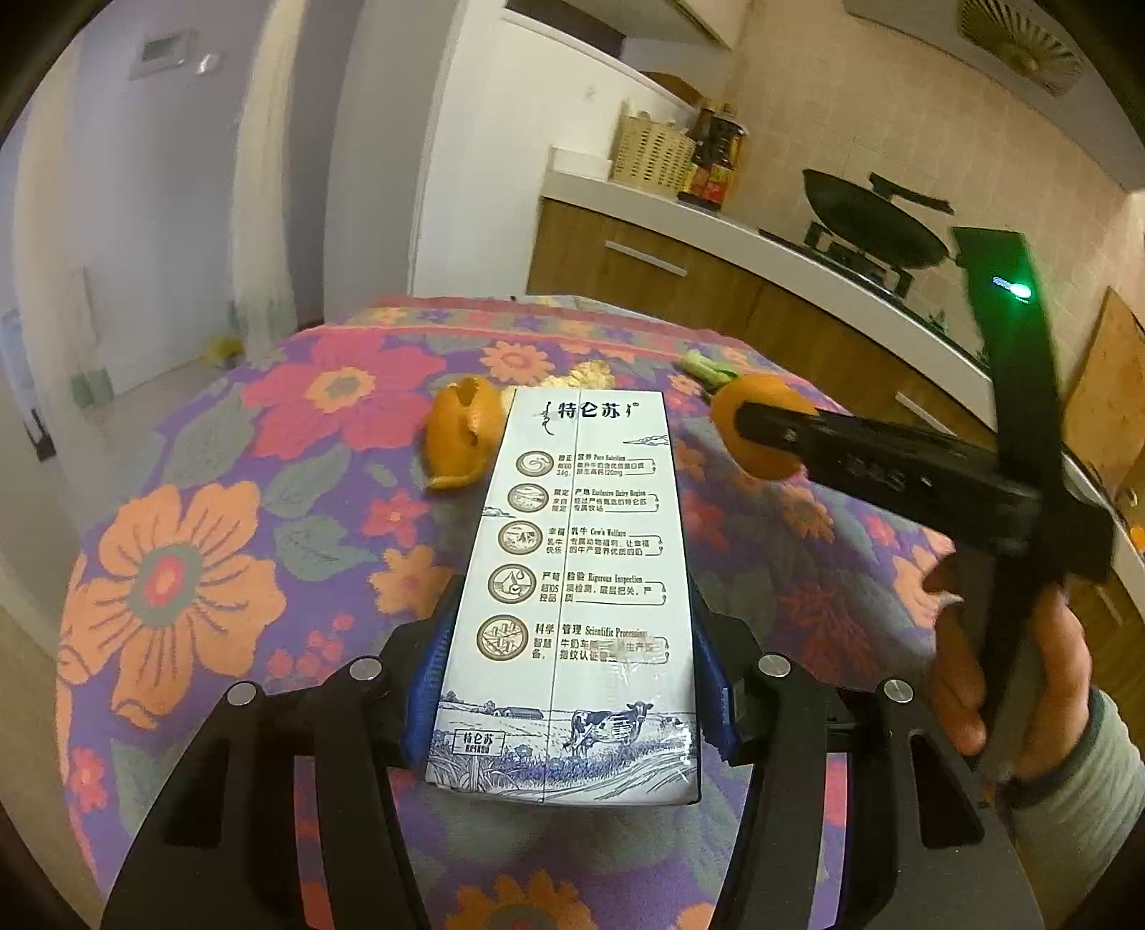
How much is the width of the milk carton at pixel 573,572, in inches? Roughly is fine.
2 in
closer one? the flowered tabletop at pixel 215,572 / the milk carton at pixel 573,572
The milk carton
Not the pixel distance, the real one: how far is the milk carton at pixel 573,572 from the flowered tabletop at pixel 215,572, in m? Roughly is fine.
0.15 m
